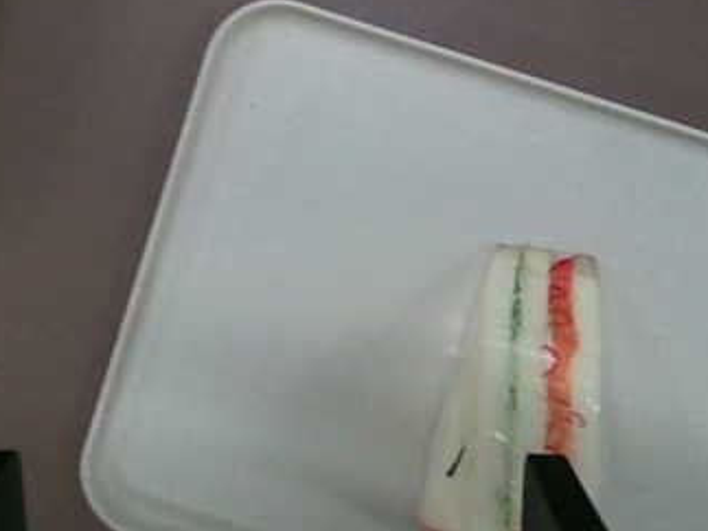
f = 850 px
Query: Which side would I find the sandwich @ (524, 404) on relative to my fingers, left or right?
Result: right
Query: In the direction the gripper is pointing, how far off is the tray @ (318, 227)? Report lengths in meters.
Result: 0.242 m
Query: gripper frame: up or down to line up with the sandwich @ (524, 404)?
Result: down
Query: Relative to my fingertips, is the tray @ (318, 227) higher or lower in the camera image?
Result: higher
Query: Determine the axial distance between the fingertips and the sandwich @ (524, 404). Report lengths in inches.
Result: 7.2 in
